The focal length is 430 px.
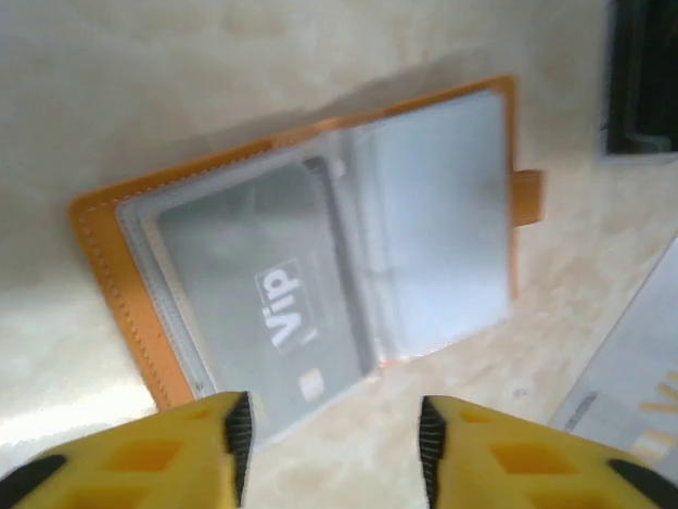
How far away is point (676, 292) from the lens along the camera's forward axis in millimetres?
372

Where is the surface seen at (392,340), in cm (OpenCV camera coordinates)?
(2.0, 3.3, 16.5)

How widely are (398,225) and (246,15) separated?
8.1cm

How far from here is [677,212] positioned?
1.081ft

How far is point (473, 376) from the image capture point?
0.743 ft

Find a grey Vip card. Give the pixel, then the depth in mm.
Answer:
(263, 288), 130 mm

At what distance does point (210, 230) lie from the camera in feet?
0.386

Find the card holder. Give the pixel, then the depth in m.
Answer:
(132, 288), 0.112 m

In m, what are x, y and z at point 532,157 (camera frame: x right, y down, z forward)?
(0.094, -0.047, 0.209)

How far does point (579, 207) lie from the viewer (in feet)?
0.806

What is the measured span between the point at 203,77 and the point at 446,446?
109mm

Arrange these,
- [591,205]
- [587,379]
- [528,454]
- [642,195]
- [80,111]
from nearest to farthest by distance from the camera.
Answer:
[528,454] → [80,111] → [591,205] → [642,195] → [587,379]

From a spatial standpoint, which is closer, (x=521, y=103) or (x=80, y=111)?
(x=80, y=111)

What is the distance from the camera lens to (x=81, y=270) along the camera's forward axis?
111 mm

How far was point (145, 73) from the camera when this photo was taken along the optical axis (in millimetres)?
109

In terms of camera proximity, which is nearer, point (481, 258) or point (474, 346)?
point (481, 258)

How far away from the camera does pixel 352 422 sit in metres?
0.183

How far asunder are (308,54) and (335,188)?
0.137ft

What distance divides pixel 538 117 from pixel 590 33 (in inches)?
2.08

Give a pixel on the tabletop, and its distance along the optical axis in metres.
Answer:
(210, 60), 0.117 metres
